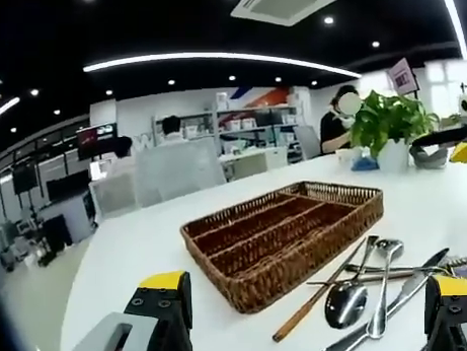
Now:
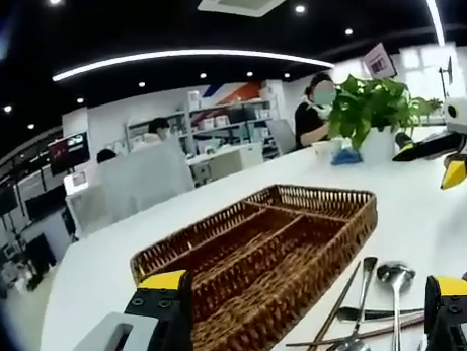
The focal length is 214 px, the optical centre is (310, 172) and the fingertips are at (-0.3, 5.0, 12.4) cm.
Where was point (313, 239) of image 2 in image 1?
[332, 221]
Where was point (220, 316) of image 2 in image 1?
[257, 267]
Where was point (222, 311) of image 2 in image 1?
[258, 264]
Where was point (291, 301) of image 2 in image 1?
[312, 257]
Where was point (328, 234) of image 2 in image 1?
[343, 217]
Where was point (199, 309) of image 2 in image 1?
[240, 262]
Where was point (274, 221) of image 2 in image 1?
[302, 206]
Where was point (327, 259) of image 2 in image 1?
[340, 228]
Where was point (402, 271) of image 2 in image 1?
[397, 244]
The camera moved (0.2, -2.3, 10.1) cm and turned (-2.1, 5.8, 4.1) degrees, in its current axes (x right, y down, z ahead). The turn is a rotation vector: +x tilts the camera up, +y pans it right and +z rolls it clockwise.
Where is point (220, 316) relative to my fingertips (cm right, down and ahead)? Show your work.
In image 1: (257, 267)
Lens distortion: too large to triangulate
Estimated depth ≈ 18.1 cm
Right of the camera ≈ -9.9 cm
Down from the camera ≈ 15.7 cm
From the fingertips = (right, down, depth) − fingertips = (-9.9, 15.7, 18.1) − (-0.3, 5.0, 12.4) = (-9.6, 10.7, 5.7) cm
Between the fingers? no
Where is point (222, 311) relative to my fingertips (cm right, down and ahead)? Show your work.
In image 1: (258, 264)
Lens distortion: too large to triangulate
Estimated depth ≈ 18.7 cm
Right of the camera ≈ -9.8 cm
Down from the camera ≈ 15.5 cm
From the fingertips = (right, down, depth) − fingertips = (-9.8, 15.5, 18.7) − (-0.3, 5.0, 12.4) = (-9.5, 10.5, 6.3) cm
Between the fingers? no
